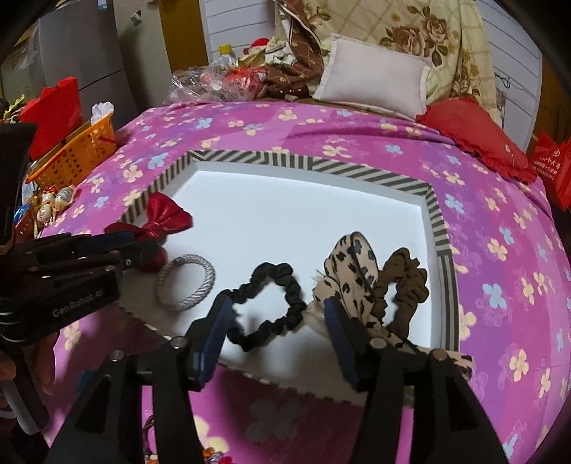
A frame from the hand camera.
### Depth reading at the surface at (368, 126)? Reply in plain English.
The surface at (368, 126) sits about 346 mm away.

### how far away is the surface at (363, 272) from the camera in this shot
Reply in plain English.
The camera is 126 mm from the surface at (363, 272).

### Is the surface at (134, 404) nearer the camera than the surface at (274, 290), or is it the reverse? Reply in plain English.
Closer: the surface at (134, 404)

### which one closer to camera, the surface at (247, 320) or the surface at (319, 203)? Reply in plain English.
Closer: the surface at (247, 320)

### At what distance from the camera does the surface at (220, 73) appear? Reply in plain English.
About 712 mm.

